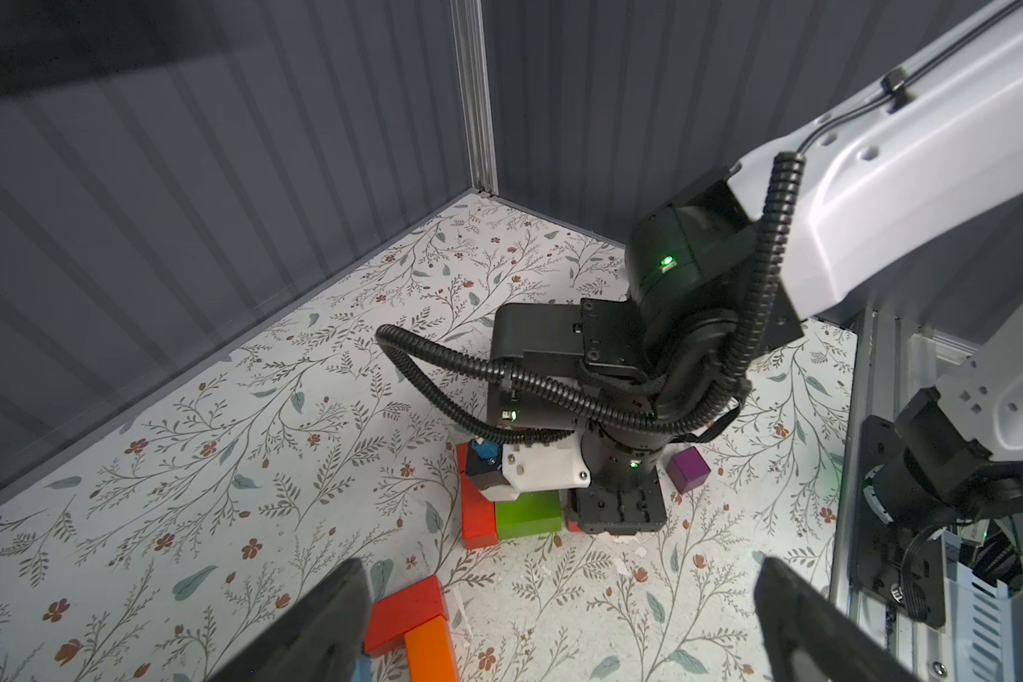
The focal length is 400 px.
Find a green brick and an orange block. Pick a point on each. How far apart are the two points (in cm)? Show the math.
Green brick: pixel (526, 516), depth ≈ 35.7 cm
Orange block: pixel (440, 680), depth ≈ 28.2 cm
Difference across the image ≈ 9.8 cm
Depth difference = 35.7 − 28.2 = 7.5 cm
Total distance = √(difference across the image² + depth difference²) = √(9.8² + 7.5²) = 12.3 cm
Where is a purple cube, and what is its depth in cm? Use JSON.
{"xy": [687, 469], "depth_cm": 39.4}
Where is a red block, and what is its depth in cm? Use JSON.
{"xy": [401, 611], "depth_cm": 30.8}
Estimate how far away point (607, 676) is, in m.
0.310
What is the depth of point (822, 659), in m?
0.071
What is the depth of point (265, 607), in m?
0.332
